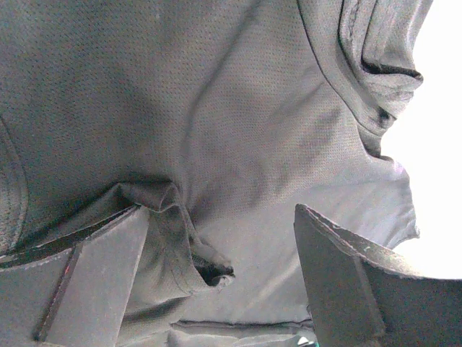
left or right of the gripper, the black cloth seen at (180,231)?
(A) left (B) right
A
